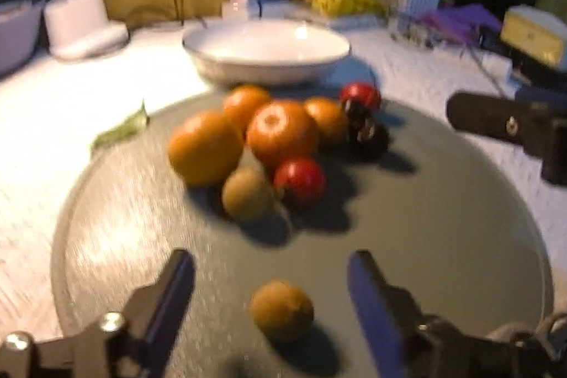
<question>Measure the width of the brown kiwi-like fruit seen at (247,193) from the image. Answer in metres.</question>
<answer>0.026 meters.</answer>
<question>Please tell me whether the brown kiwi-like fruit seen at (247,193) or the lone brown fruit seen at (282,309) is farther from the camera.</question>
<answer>The brown kiwi-like fruit.</answer>
